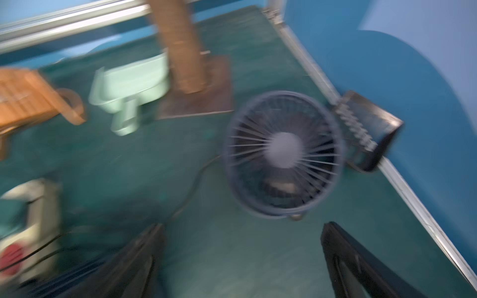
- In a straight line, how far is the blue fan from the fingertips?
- about 11.5 centimetres
